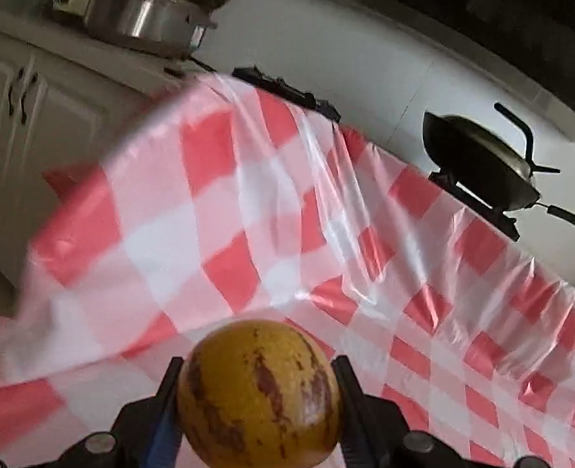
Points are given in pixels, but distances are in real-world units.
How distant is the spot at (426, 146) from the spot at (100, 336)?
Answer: 73.6 cm
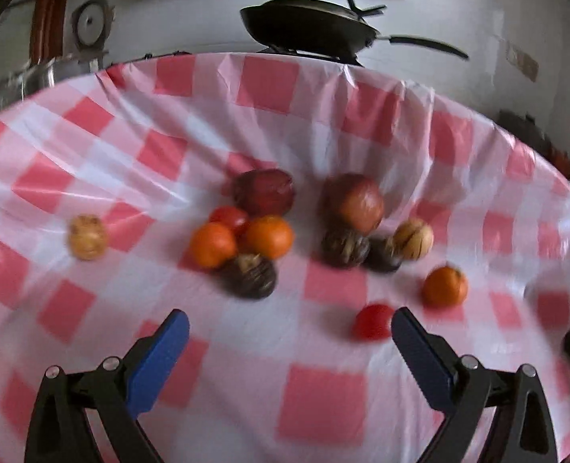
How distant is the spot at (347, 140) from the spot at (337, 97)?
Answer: 4.7 cm
